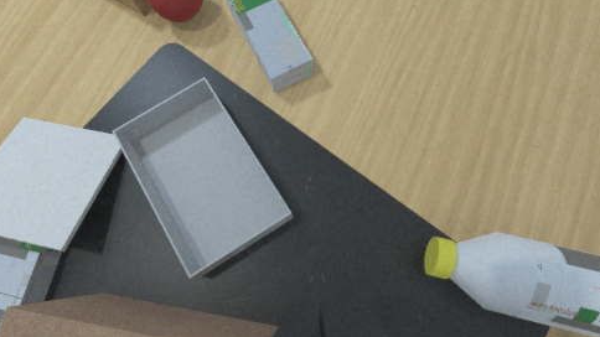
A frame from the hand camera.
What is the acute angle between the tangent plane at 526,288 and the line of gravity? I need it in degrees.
72 degrees
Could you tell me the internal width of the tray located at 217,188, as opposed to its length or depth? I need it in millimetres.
94 mm
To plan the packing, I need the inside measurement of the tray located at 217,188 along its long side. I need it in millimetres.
149 mm
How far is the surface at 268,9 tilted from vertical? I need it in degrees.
90 degrees
